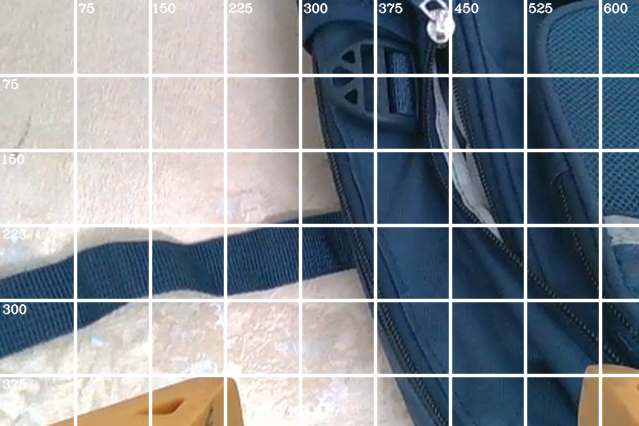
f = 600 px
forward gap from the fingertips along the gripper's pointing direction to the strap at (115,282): 0.098m
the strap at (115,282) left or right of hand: left
